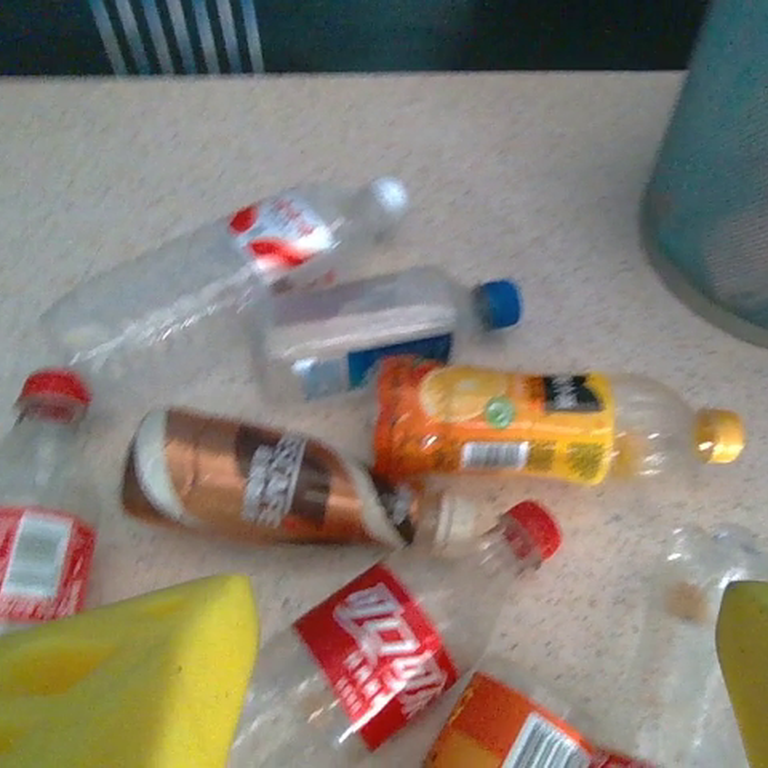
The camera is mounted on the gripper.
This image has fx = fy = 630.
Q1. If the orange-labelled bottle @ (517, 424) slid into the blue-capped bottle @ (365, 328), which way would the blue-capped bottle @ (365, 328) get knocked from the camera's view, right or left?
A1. left

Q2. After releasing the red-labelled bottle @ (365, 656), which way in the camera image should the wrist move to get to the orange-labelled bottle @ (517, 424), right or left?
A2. right

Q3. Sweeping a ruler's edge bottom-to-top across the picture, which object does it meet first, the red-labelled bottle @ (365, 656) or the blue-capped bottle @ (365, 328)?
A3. the red-labelled bottle

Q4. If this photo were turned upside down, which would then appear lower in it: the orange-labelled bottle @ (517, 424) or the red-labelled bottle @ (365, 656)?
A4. the orange-labelled bottle

